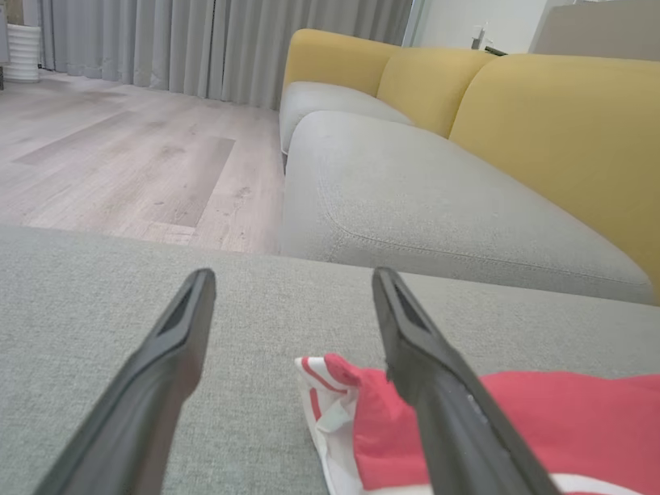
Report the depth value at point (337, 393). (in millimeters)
The camera sees point (337, 393) at a depth of 179 millimeters.
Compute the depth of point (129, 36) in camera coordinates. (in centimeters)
Seen from the camera, point (129, 36) lies at a depth of 301.8 centimeters.
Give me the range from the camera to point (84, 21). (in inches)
Along the camera's viewing axis, point (84, 21) is 114.8 inches out.
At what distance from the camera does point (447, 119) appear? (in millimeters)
The distance between the lens and point (447, 119) is 1627 millimeters.
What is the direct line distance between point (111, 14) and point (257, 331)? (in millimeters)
The 3D distance between point (111, 14) and point (257, 331) comes to 3698 millimeters.
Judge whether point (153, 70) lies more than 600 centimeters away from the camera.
no
